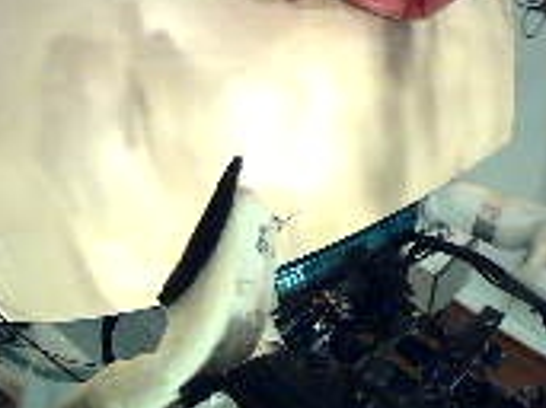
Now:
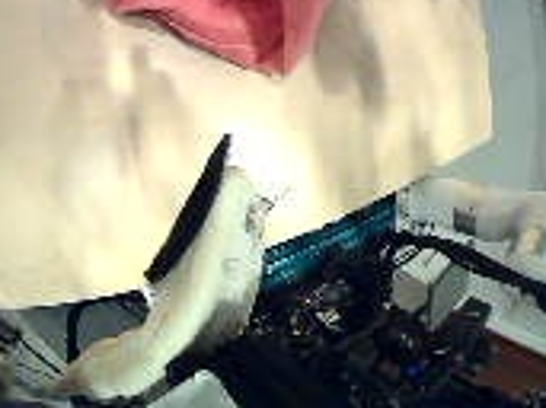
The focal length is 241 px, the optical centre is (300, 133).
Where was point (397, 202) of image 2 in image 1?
[420, 204]
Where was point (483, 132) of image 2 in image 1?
[504, 133]
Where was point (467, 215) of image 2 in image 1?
[488, 223]
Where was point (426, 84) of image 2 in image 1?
[459, 89]
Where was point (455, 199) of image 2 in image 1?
[477, 206]
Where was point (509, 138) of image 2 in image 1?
[527, 137]
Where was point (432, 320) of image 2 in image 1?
[435, 307]
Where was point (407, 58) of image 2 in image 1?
[444, 64]
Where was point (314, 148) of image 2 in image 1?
[353, 160]
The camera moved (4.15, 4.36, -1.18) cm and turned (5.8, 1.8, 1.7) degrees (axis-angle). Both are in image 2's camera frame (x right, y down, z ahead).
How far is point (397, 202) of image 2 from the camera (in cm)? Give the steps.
Same point in image 1: (420, 204)
Lens distortion: too large to triangulate
Depth ≈ 46.3 cm
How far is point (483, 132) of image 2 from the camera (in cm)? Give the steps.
Same point in image 1: (504, 133)
Lens distortion: too large to triangulate
Depth ≈ 56.1 cm
